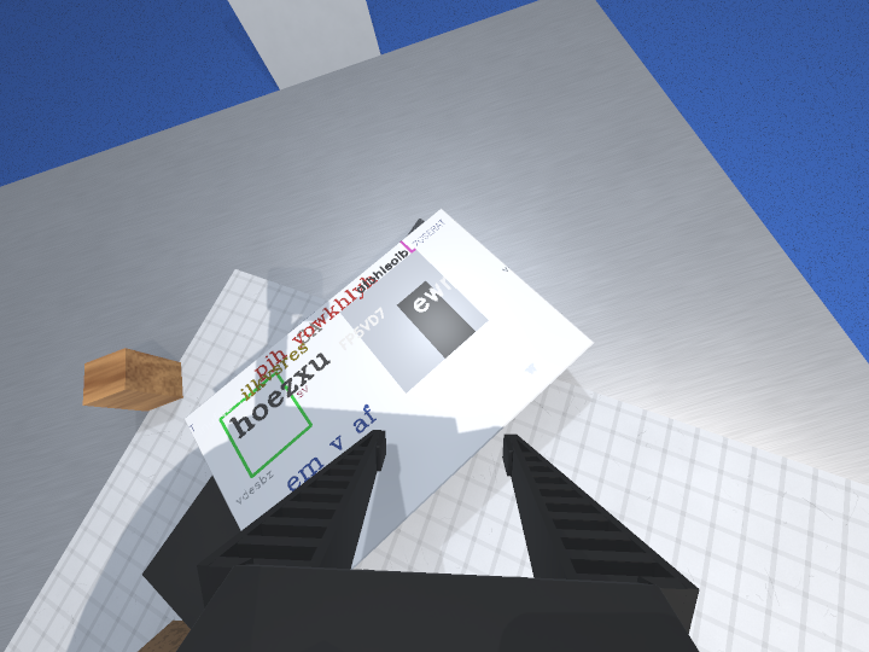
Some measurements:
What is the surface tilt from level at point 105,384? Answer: ~0°
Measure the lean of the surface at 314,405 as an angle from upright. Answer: ~90°
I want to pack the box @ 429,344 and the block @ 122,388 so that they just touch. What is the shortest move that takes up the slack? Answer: ~7.2 centimeters
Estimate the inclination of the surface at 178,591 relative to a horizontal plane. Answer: ~0°
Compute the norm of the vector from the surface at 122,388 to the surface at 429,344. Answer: ~21.8 centimeters
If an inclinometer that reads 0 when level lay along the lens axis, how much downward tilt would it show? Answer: ~69°
